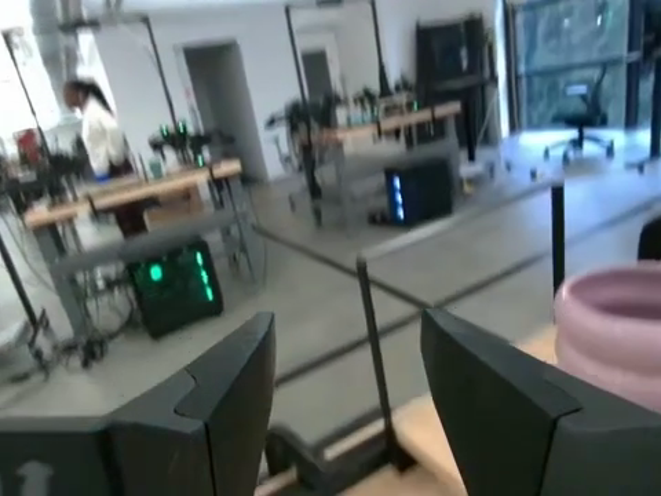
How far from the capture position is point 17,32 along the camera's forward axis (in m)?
2.928

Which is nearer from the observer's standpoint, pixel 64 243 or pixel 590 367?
pixel 590 367

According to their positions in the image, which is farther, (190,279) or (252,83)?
(252,83)

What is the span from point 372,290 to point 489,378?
2.630m

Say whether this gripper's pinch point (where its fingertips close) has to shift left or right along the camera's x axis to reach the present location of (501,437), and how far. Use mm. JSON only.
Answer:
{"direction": "right", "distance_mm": 24}

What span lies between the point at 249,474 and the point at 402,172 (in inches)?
136.57

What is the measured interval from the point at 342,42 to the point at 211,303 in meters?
3.237

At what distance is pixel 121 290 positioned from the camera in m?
2.642

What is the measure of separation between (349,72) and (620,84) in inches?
104.40

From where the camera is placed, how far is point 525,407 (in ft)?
0.216

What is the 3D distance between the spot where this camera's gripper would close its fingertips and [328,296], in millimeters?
2603

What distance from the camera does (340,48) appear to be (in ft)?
15.171

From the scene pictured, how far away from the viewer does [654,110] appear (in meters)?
4.217

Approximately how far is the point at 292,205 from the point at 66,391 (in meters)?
3.216

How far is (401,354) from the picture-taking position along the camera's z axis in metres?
2.000

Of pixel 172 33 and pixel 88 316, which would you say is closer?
pixel 88 316

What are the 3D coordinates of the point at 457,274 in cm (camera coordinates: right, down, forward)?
(74.9, 15.9, 268.3)

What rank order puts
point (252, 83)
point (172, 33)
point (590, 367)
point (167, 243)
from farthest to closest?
point (252, 83)
point (172, 33)
point (167, 243)
point (590, 367)

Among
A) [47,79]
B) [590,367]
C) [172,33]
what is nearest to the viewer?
[590,367]

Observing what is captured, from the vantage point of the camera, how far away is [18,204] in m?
2.429

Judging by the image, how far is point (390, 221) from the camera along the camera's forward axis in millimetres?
3720

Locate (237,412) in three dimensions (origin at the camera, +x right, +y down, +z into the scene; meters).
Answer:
(-0.015, 0.026, 0.070)

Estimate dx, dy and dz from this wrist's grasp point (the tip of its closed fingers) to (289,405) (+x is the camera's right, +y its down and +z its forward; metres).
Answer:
(-0.171, 0.620, 1.686)

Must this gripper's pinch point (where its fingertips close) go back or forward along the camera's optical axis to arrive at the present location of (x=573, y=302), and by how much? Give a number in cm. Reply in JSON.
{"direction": "forward", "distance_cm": 14.6}

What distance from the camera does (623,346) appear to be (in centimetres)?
23.0

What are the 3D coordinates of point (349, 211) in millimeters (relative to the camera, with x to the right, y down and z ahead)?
(143, -292, 3595)

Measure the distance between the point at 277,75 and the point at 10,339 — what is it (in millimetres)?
3609
